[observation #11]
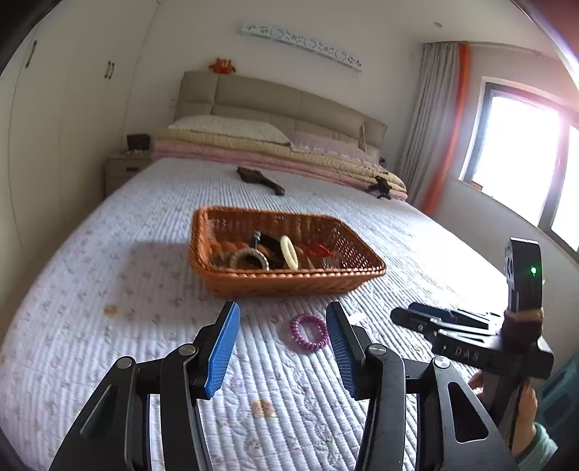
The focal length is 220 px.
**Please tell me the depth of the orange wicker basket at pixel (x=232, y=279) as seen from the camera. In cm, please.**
23.3 cm.

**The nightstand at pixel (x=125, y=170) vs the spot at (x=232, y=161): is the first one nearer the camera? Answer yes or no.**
No.

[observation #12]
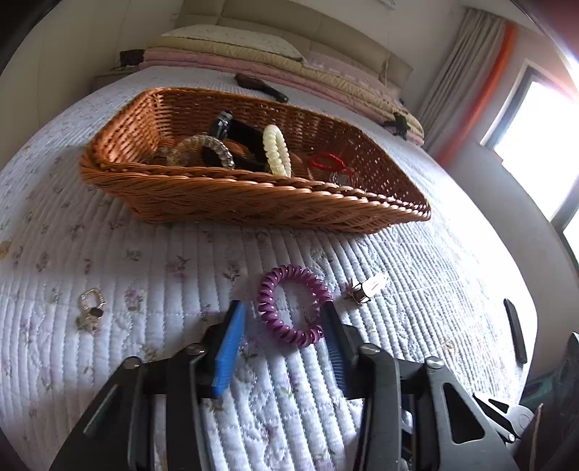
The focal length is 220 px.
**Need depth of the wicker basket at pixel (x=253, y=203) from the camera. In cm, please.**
13.3 cm.

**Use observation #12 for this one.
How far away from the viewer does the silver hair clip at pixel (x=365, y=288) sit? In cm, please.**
16.0 cm.

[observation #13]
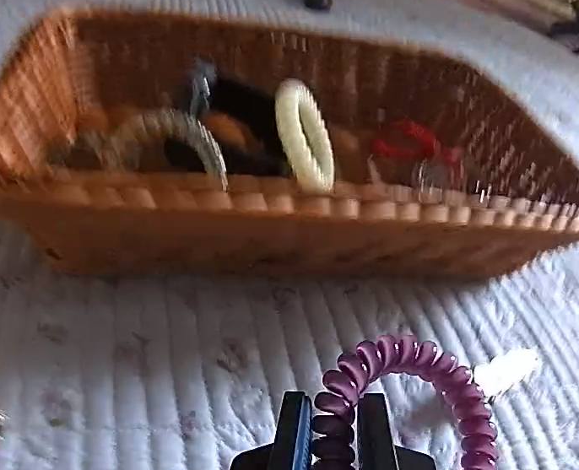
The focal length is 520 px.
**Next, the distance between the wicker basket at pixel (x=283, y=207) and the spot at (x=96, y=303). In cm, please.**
8.6 cm.

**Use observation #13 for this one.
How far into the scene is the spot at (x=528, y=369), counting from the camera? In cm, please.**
21.4 cm.

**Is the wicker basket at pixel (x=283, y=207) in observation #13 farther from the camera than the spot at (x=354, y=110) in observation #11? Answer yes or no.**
No.

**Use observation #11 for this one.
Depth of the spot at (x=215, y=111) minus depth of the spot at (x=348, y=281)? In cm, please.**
107.9 cm.

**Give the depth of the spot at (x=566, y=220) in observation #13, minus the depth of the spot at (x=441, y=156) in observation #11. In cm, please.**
-143.9 cm.

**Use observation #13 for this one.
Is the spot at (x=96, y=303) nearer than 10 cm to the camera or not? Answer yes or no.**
No.

